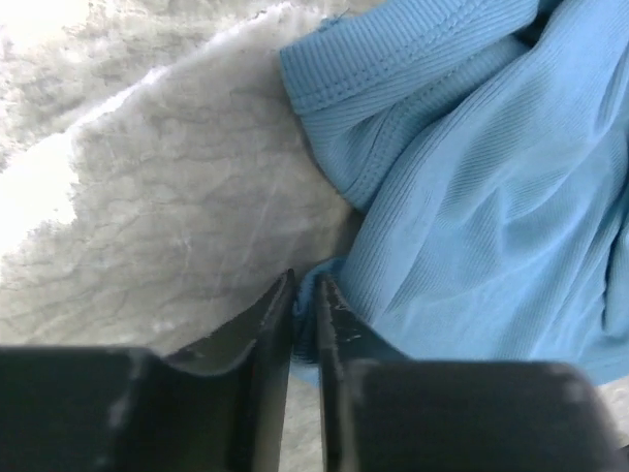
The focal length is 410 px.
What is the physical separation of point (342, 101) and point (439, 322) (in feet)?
0.416

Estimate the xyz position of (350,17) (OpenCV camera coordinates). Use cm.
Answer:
(1.2, -7.0, 12.7)

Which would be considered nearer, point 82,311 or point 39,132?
point 39,132

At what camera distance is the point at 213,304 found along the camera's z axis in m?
0.143

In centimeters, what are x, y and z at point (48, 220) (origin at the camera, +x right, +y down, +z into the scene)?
(-7.4, -0.4, 11.3)

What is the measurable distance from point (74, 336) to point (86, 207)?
4.3 centimetres

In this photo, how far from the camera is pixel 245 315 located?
0.331 feet

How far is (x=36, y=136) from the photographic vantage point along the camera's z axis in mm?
105

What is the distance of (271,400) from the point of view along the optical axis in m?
0.077

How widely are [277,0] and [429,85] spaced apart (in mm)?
53

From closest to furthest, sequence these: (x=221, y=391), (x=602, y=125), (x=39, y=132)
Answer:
(x=221, y=391) → (x=39, y=132) → (x=602, y=125)

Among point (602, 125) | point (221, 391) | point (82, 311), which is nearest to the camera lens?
point (221, 391)

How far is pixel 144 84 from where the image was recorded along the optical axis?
0.363ft

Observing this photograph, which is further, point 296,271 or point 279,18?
point 296,271

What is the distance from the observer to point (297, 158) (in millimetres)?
137

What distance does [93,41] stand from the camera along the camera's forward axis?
103 millimetres

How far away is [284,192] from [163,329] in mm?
63

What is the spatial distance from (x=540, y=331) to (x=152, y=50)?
0.753 feet

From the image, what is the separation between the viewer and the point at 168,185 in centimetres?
12.3

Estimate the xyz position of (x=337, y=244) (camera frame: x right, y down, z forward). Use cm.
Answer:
(0.9, 0.3, 15.6)

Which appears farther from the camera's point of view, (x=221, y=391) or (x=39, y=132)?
(x=39, y=132)

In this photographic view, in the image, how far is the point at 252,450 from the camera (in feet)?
0.219

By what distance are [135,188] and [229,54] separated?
0.157ft
